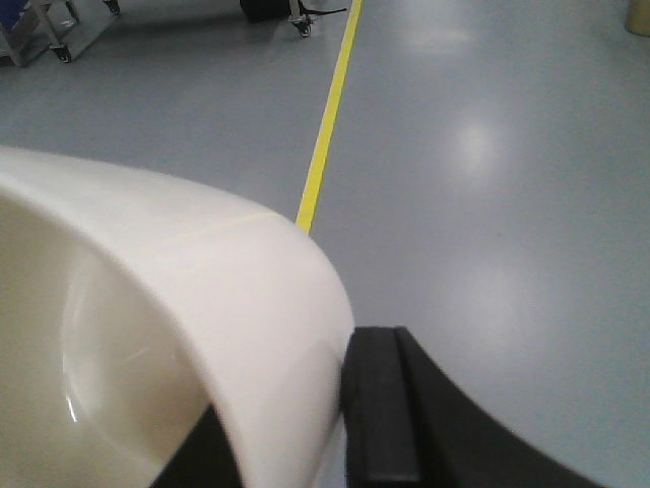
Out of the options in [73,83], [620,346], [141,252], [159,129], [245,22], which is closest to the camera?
[141,252]

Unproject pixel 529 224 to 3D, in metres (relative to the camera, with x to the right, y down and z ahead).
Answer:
(0.605, -0.005, 1.448)

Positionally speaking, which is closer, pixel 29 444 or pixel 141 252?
pixel 141 252

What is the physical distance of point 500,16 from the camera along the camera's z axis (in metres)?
2.457

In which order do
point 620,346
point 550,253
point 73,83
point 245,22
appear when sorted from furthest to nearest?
point 245,22 > point 73,83 > point 550,253 > point 620,346

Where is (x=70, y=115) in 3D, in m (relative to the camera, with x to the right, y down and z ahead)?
(-1.189, -0.526, 2.398)

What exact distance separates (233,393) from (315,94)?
7.234 ft

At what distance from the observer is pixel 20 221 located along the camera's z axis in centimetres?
14.4

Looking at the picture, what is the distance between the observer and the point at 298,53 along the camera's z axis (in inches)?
99.18

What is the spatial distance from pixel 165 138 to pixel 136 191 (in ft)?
7.002

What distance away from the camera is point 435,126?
187.6 cm

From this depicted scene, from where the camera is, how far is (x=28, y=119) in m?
2.439

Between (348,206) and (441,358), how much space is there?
61.6 centimetres

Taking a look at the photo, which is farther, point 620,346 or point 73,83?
point 73,83

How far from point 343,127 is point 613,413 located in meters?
1.325

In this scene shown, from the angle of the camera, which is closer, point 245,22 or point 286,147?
point 286,147

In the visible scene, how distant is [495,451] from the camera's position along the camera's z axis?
72 millimetres

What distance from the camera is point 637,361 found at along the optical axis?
1106 mm

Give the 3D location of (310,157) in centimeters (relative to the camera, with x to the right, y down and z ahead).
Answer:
(-3.9, -25.8, 186.7)

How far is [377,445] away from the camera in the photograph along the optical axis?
85 mm

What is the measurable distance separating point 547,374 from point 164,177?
1.175 metres

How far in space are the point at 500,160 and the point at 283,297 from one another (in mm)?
1701

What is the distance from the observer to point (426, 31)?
8.121 ft
